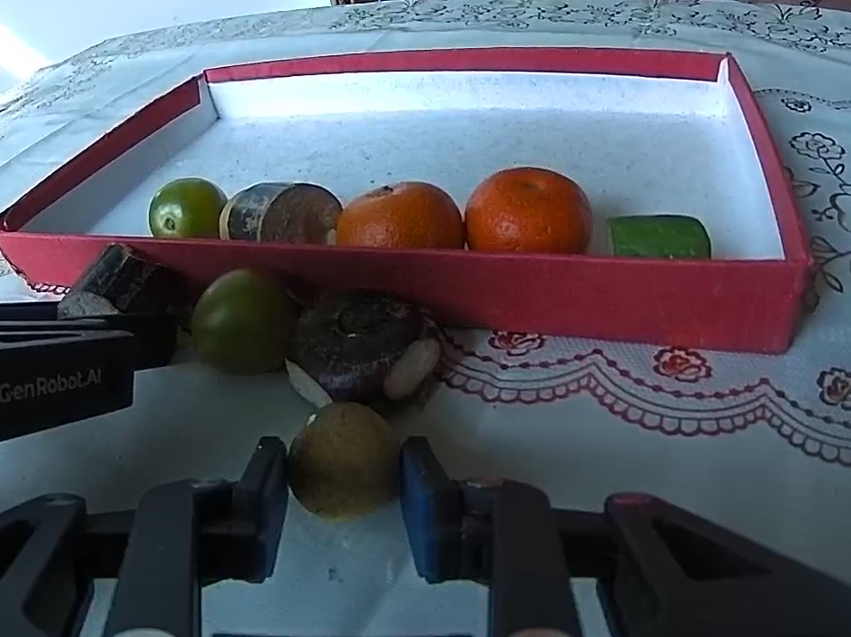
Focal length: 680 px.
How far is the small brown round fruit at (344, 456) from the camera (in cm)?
14.5
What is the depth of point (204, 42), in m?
0.670
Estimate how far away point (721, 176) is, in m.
0.258
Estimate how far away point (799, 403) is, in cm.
15.7
